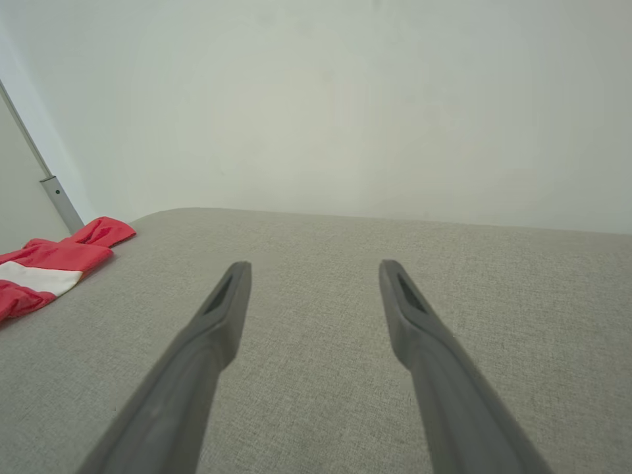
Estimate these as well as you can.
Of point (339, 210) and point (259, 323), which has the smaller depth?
point (259, 323)
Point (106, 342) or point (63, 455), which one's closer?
point (63, 455)
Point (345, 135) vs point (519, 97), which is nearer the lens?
point (519, 97)
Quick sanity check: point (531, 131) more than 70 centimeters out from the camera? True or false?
false
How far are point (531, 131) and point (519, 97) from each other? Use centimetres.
4.6
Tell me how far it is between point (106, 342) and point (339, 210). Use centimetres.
40.9
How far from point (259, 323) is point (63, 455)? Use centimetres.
13.4
